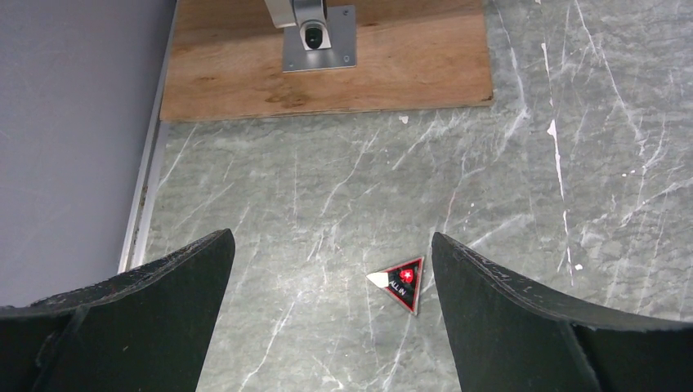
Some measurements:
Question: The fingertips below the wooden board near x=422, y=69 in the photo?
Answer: Yes

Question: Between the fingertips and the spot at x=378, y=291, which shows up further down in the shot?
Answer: The spot at x=378, y=291

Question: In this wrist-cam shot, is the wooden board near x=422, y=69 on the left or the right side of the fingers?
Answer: Right

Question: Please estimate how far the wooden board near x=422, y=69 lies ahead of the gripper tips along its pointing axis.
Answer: 334 millimeters

